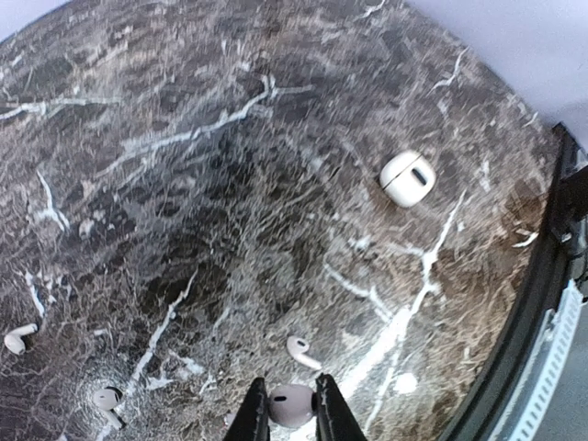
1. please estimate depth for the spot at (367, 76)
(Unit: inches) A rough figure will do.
The spot at (367, 76) sits about 13 inches away.
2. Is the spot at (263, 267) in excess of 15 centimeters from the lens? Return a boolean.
True
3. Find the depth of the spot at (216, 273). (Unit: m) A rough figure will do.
It's roughly 0.22 meters from the lens.
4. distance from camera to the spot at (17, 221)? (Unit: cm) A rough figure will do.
Roughly 20 centimeters from the viewpoint.
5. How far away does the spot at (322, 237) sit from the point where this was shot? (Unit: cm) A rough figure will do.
Close to 25 centimeters.
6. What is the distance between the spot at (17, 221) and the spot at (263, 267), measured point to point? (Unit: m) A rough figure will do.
About 0.22 meters.
